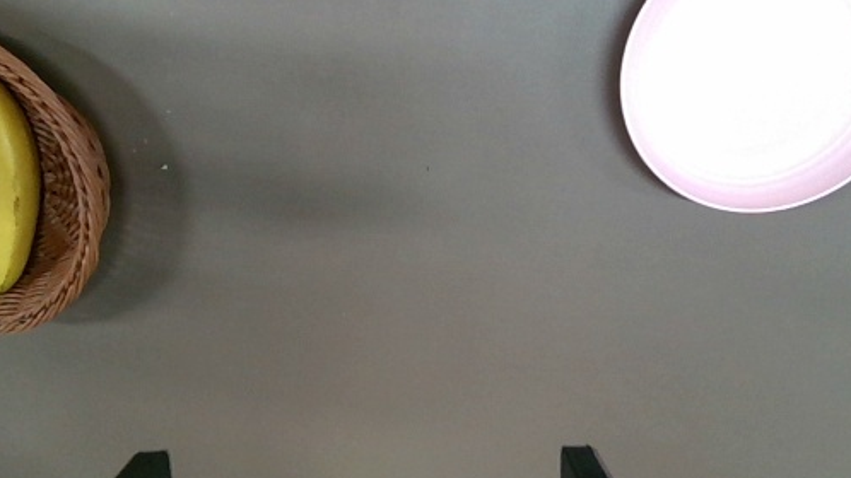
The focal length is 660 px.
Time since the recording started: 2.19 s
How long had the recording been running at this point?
The recording had been running for 2.19 s.
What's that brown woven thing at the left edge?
A wicker basket
For the pink plate at x=774, y=64, what's the left/right correction for the gripper in cm? A rough figure will do.
right 27 centimetres
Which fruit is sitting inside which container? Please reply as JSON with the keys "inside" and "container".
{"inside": "banana", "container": "wicker basket"}
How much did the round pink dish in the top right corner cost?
I can't tell from the photo what the pink dish cost.
How much more forward travel do the fingers need to be level with the pink plate at x=774, y=64 in cm? A rough figure will do.
31 centimetres
